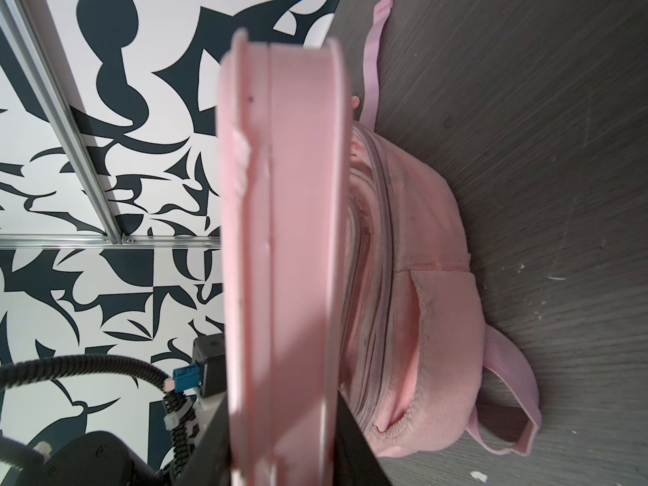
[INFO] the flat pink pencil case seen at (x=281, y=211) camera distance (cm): 5.2
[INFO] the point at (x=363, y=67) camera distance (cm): 31.5
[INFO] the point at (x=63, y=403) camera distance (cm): 61.4
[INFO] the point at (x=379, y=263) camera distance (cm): 21.6
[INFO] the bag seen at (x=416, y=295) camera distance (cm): 19.9
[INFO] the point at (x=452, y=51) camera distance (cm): 23.4
